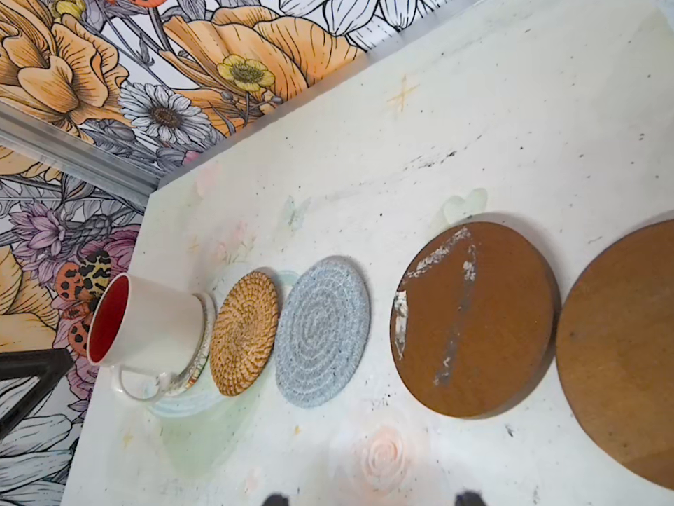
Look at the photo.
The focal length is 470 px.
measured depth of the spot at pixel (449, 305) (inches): 11
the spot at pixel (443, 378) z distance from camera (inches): 11
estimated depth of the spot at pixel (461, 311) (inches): 11
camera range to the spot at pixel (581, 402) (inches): 8
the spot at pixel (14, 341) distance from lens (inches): 27
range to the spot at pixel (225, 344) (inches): 18
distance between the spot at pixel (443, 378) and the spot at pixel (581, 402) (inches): 3
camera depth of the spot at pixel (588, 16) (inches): 11
